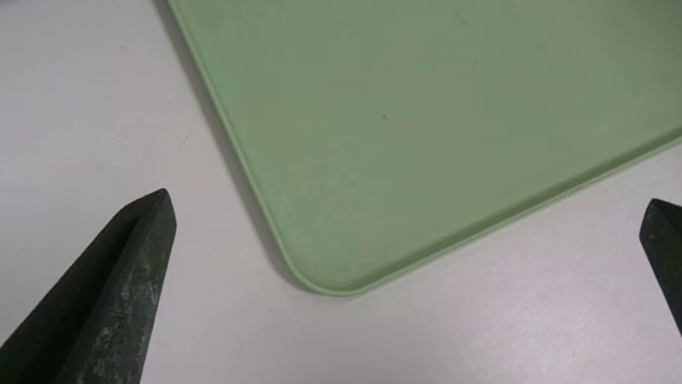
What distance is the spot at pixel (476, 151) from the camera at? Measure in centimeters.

37.9 centimeters from the camera.

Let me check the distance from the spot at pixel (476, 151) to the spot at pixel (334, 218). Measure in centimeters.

They're about 9.6 centimeters apart.

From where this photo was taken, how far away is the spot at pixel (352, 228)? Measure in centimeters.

It's 36.0 centimeters away.

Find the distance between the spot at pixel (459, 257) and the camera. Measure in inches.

14.5 inches.

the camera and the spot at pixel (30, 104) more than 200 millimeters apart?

Yep

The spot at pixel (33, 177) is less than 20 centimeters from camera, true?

Nope

